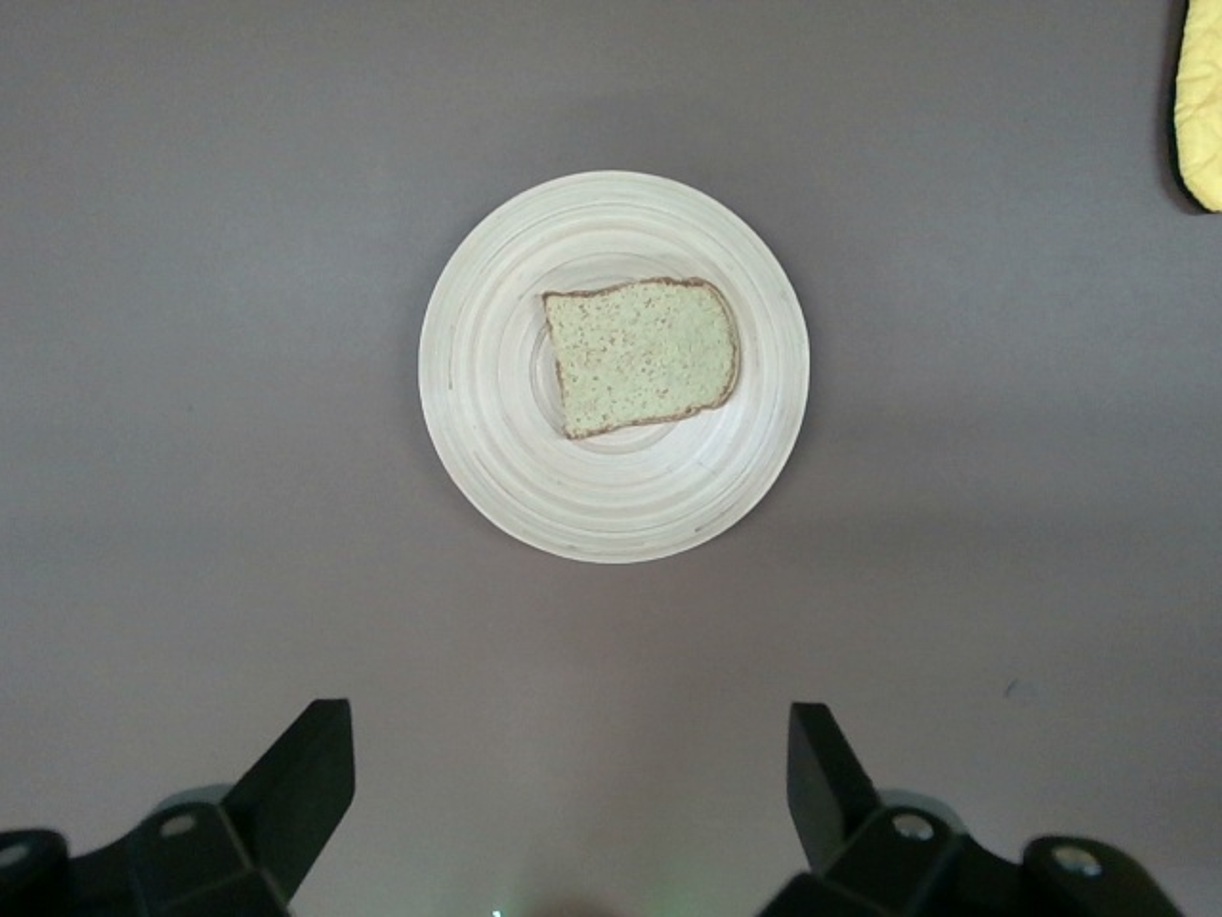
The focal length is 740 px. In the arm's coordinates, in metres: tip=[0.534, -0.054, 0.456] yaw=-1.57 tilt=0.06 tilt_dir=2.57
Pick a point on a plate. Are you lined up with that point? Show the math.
Plate: at (631, 495)
Going straight down, the gripper lands at: (623, 465)
Error right in the image ≈ 0.006 m
Error up in the image ≈ -0.025 m
Image right, in the arm's axes = (cos(yaw), sin(yaw)) = (cos(-1.57), sin(-1.57)) = (0.001, -1.000)
Image up, in the arm's axes = (-sin(yaw), cos(yaw)) = (1.000, 0.001)
Move = error right * image right + error up * image up = 0.006 * (0.001, -1.000) + (-0.025) * (1.000, 0.001) = (-0.025, -0.006) m
Target = tip + move = (0.534, -0.054) + (-0.025, -0.006) = (0.509, -0.060) m
Length of the move = sqrt((-0.025)^2 + (-0.006)^2) = 0.026 m
Lined up (within 0.02 m)? 0.026 >= 0.02, so no
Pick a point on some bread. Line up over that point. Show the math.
Bread: at (646, 348)
Going straight down, the gripper lands at: (623, 465)
Error right in the image ≈ 0.020 m
Error up in the image ≈ 0.094 m
Image right, in the arm's axes = (cos(yaw), sin(yaw)) = (cos(-1.57), sin(-1.57)) = (0.001, -1.000)
Image up, in the arm's axes = (-sin(yaw), cos(yaw)) = (1.000, 0.001)
Move = error right * image right + error up * image up = 0.020 * (0.001, -1.000) + 0.094 * (1.000, 0.001) = (0.094, -0.020) m
Target = tip + move = (0.534, -0.054) + (0.094, -0.020) = (0.628, -0.074) m
Length of the move = sqrt(0.094^2 + (-0.020)^2) = 0.096 m
Lined up already (within 0.02 m)? 0.096 >= 0.02, so no
